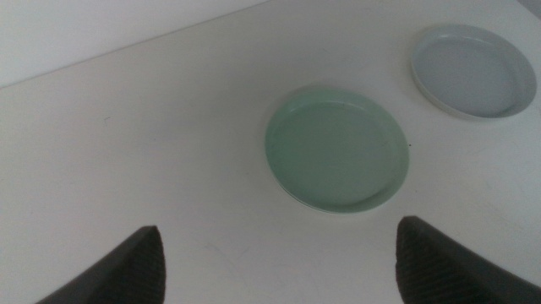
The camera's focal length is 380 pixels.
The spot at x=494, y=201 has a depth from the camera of 49 cm.
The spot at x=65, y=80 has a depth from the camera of 57 cm.
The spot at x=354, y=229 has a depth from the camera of 46 cm.
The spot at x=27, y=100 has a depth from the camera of 55 cm.
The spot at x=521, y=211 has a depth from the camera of 48 cm.
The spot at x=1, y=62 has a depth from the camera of 53 cm.
